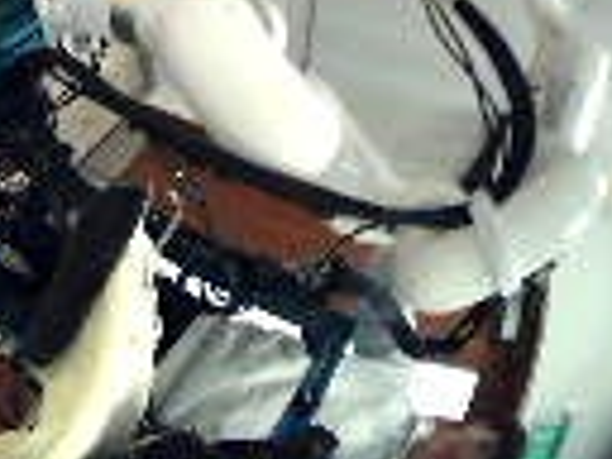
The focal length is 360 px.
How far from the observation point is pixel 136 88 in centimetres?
173.6

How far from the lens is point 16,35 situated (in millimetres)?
317

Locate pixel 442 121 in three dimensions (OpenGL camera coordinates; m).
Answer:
(0.535, 0.348, -1.447)

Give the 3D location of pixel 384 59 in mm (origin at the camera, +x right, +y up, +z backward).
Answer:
(308, 551, -1268)

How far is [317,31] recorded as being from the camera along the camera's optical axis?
1222mm

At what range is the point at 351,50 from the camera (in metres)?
1.26

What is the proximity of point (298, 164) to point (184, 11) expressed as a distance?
16.2cm

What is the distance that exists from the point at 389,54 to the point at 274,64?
1.11 m

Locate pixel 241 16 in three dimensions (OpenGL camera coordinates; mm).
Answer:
(-47, 178, -281)

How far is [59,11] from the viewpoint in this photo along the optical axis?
337 mm

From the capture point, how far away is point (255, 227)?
1.64 meters

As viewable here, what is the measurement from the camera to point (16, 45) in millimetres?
327

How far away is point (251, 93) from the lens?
27.4cm

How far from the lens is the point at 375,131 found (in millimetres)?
1579
